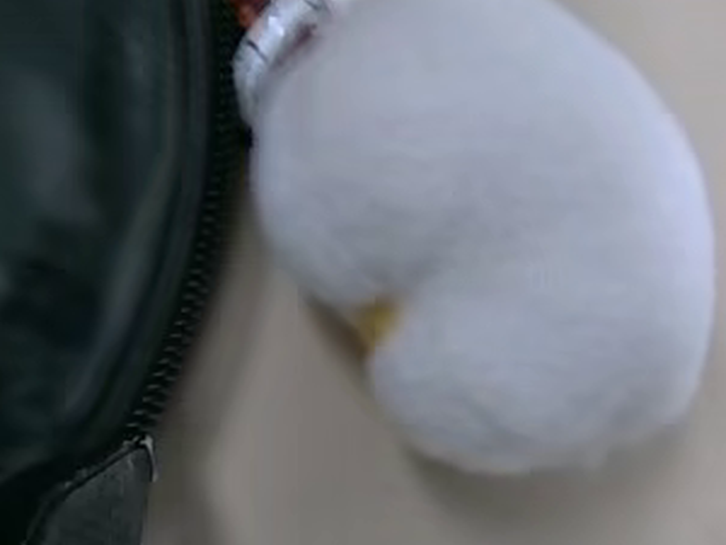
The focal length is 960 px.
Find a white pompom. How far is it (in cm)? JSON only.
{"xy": [468, 165], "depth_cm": 10.4}
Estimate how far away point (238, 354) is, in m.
0.129
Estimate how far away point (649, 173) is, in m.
0.107
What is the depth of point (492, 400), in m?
0.111
